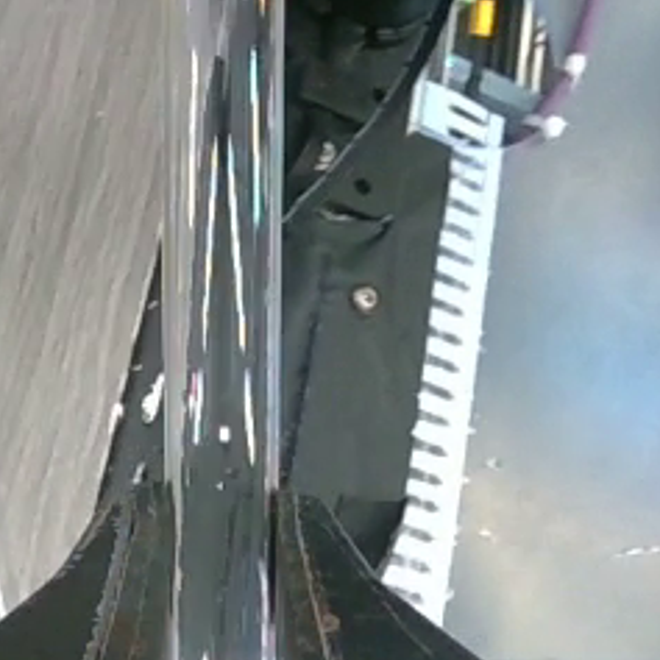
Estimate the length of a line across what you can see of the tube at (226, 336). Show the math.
Real size ~ 1.5 cm
Edge pixels: (165, 336), (277, 336)
Size in pixels = 277 - 165 = 112 px
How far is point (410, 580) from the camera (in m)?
0.379
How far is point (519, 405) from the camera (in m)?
0.416
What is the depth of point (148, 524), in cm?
12.4
